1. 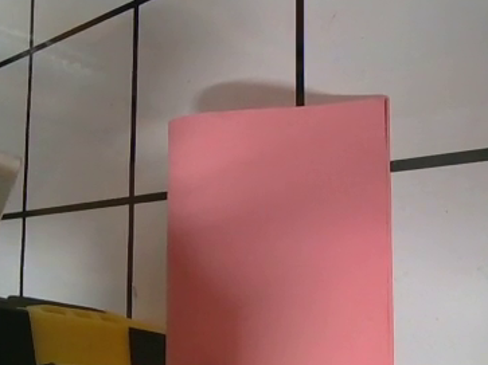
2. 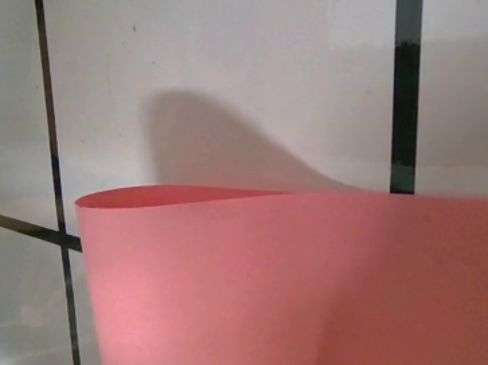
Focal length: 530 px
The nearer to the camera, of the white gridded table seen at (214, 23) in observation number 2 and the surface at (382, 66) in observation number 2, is the surface at (382, 66) in observation number 2.
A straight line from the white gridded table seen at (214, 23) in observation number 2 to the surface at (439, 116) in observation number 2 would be 5 centimetres long.
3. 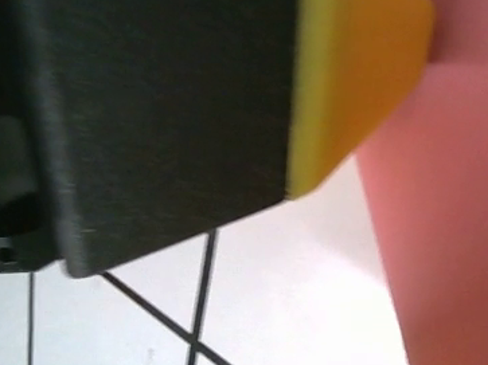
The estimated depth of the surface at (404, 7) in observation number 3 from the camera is 8 centimetres.
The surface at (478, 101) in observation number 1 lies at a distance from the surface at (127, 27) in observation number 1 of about 19 centimetres.
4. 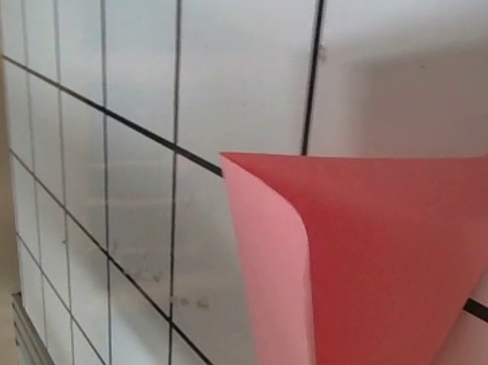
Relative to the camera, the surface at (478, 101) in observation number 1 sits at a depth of 16 centimetres.
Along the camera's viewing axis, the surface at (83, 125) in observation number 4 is 39 centimetres out.
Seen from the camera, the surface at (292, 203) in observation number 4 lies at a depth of 12 centimetres.
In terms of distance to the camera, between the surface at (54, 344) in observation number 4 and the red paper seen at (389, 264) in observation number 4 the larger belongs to the surface at (54, 344) in observation number 4.
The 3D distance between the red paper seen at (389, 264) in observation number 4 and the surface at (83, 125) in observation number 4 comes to 31 centimetres.
